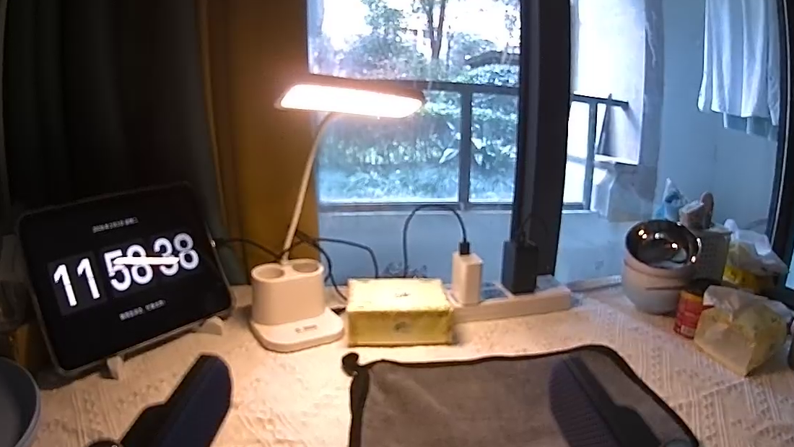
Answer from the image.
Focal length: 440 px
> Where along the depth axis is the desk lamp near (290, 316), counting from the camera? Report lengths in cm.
I'd say 51.2 cm.
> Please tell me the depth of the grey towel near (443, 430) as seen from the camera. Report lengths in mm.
About 342 mm.
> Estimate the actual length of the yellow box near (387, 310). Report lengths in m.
0.117 m end to end.
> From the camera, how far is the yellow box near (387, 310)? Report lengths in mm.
It's about 483 mm away.
